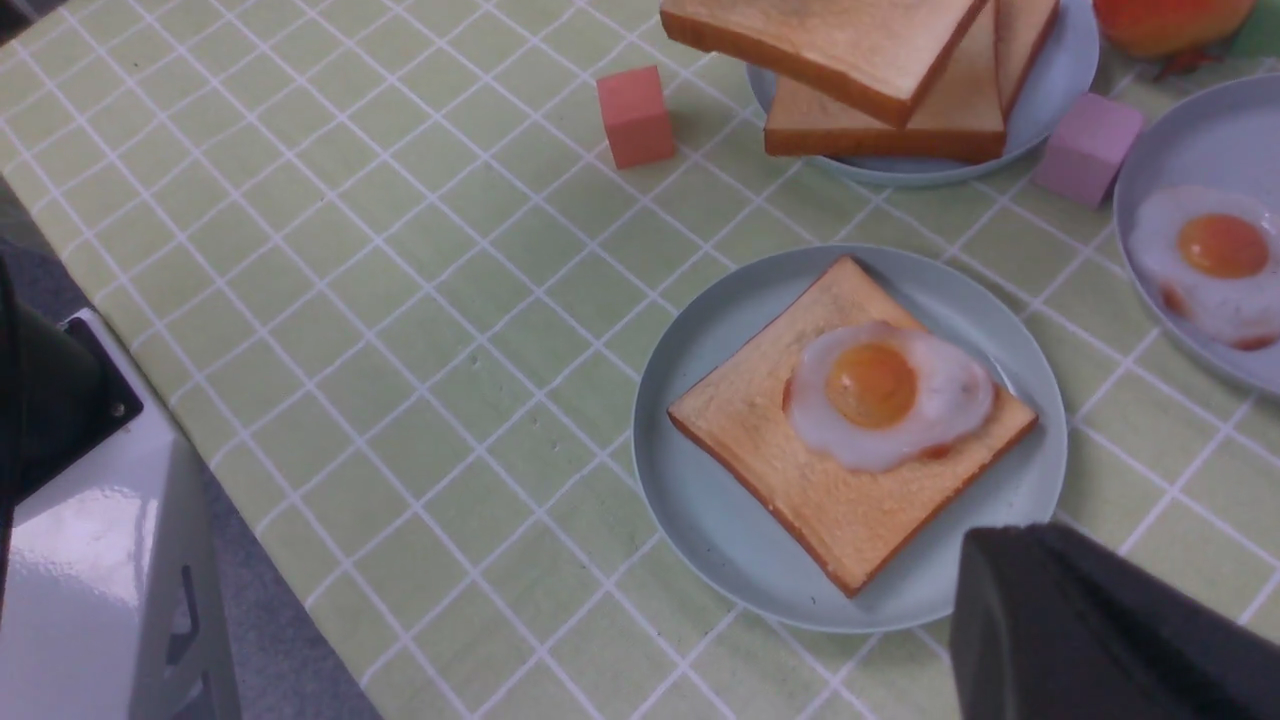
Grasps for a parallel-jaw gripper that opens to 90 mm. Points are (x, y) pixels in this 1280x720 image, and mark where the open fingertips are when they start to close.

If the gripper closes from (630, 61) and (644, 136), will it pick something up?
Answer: No

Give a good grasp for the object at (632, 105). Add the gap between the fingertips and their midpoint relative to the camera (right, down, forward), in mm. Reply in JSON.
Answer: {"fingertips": [[590, 142], [687, 117]], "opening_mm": 56, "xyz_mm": [-12, -138, 509]}

